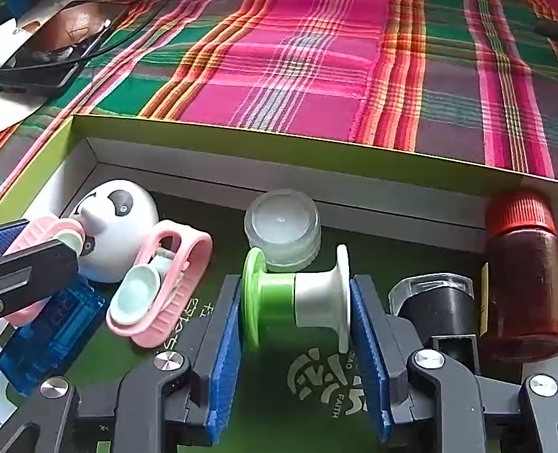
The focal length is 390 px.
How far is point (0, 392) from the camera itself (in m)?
0.122

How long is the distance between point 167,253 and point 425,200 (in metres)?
0.096

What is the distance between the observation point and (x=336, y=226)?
0.503ft

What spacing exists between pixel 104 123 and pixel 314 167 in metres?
0.104

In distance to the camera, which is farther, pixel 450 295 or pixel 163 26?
pixel 163 26

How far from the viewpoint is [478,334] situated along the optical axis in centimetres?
10.5

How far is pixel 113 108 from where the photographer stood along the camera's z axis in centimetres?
22.3

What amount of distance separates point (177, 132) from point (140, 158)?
3.2cm

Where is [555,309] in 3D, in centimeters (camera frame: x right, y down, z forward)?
(8.1, 2.7, 9.1)

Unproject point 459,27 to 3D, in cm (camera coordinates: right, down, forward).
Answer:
(14.1, -15.3, 24.8)

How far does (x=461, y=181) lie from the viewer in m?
0.125

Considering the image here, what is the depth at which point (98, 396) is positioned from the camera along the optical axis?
0.242ft

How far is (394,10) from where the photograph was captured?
10.62 inches

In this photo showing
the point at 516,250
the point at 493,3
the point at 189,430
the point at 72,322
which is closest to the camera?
the point at 189,430

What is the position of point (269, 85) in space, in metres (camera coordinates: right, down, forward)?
(-0.006, -0.084, 0.218)

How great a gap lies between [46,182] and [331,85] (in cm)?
16.4

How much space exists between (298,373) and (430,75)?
0.617 ft

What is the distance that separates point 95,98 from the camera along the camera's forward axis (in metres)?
0.231

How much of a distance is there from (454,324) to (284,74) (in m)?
0.180

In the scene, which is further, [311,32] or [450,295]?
[311,32]

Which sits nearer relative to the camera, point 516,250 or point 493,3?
point 516,250

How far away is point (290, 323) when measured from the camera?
0.113m

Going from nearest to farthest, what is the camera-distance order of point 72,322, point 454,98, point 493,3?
point 72,322, point 454,98, point 493,3
